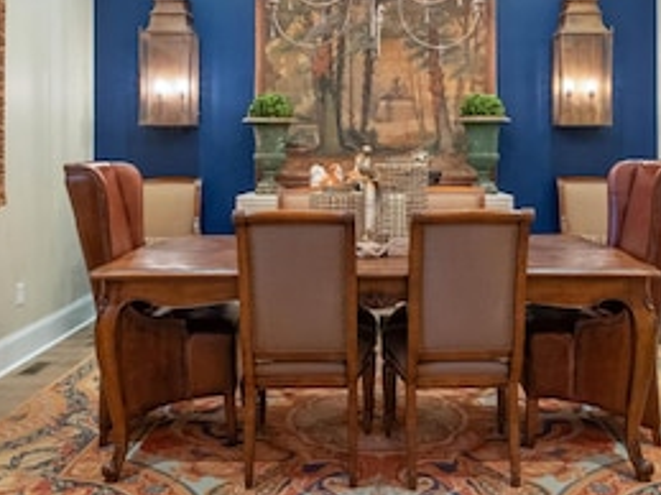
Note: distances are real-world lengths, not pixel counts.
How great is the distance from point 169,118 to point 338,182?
1.49 m

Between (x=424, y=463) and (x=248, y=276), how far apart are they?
1.01 meters

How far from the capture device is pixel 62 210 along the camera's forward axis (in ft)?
16.4

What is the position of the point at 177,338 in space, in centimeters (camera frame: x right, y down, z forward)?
(-60, 34, 314)

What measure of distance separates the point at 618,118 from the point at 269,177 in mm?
2516

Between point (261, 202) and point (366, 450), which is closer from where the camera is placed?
point (366, 450)

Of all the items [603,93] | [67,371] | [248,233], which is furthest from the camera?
[603,93]

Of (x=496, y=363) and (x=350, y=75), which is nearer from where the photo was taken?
(x=496, y=363)

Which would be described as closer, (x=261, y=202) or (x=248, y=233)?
(x=248, y=233)

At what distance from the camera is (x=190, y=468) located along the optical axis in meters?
2.97

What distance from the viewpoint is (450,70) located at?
17.0ft

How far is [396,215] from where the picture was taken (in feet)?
10.8

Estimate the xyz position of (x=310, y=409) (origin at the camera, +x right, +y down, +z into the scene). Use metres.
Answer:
(-0.08, 0.71, 3.56)

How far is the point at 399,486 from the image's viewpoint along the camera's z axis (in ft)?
9.05

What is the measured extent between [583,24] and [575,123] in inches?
27.1

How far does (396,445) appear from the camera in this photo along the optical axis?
311cm

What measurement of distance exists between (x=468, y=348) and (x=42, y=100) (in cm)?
322

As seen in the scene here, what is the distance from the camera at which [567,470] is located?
9.35 feet

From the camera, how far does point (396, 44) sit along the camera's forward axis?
17.0ft

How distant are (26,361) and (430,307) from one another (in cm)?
275

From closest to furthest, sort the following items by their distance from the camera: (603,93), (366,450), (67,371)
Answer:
(366,450), (67,371), (603,93)

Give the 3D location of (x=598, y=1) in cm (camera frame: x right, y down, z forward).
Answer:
(189, -173, 502)

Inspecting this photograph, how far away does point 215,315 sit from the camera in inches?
127
